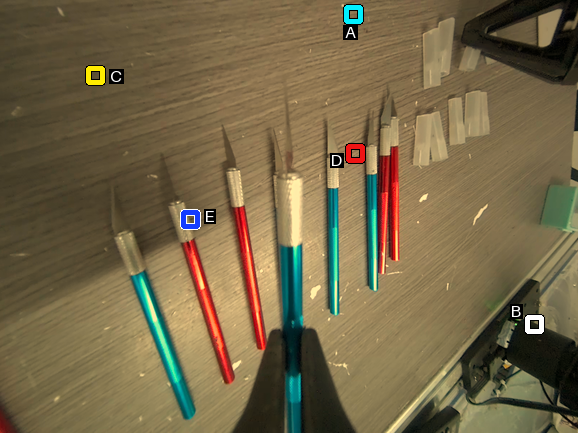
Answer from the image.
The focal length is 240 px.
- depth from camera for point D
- 0.180m.
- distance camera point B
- 0.331m.
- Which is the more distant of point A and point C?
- Point A.
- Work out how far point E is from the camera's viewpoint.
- 0.133m.
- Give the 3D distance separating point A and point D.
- 0.086m.
